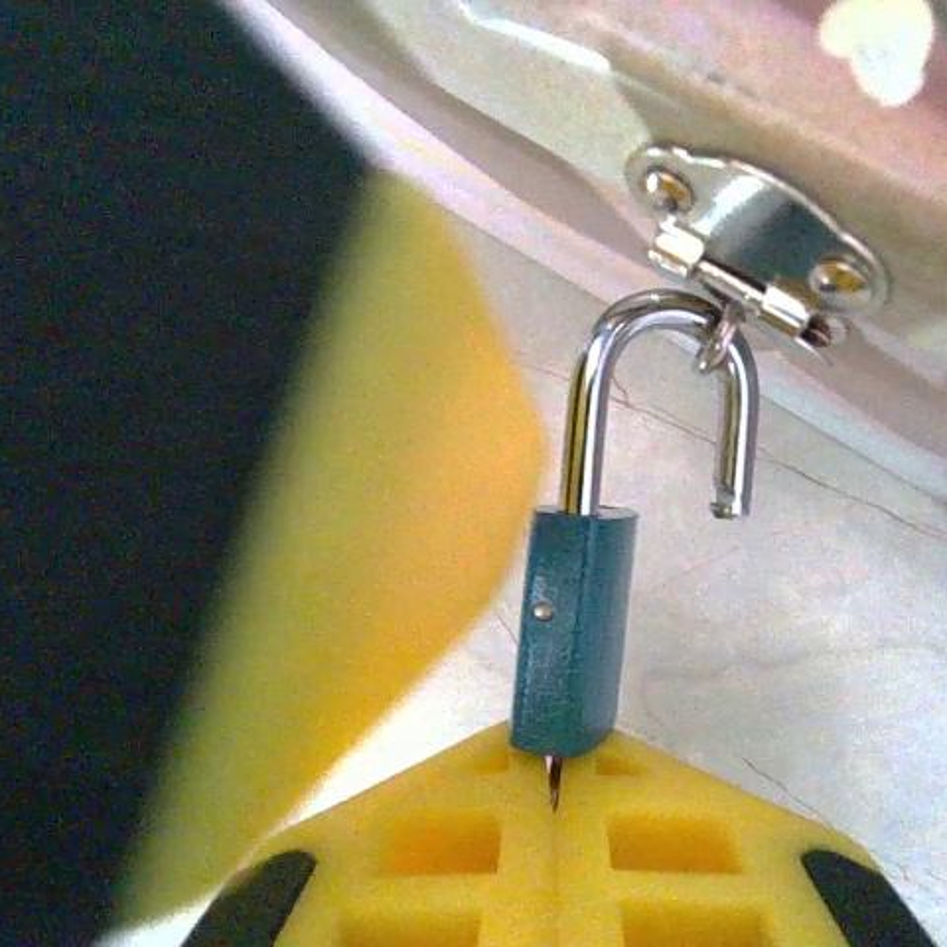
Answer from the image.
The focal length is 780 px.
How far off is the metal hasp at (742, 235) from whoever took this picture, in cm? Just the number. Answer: 7.3
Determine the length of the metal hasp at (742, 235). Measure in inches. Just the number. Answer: 1.1
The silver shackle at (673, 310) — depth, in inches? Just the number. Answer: 3.3
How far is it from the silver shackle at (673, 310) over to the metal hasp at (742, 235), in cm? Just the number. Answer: 1.4
